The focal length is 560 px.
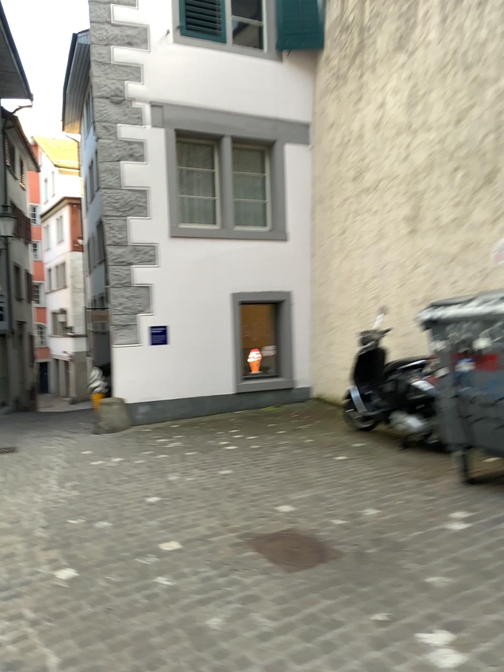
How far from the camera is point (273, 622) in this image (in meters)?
2.31

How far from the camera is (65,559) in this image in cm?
318

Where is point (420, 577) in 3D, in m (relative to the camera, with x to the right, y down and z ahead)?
(0.77, 1.14, 2.55)

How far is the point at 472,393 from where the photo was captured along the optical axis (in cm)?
363

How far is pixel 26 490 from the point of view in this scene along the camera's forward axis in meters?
4.77

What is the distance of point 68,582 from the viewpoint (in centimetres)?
287

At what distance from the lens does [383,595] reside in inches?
95.4

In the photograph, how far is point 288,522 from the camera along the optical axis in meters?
3.43

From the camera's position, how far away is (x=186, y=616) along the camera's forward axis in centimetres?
242

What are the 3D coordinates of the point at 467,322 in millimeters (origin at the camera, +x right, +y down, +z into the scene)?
(1465, -39, 3768)

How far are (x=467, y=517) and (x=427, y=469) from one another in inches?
41.6

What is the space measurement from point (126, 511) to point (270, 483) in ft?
3.65

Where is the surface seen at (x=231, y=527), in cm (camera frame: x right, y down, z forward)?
(-12, 122, 342)

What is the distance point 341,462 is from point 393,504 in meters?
1.24

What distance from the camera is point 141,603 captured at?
8.42ft
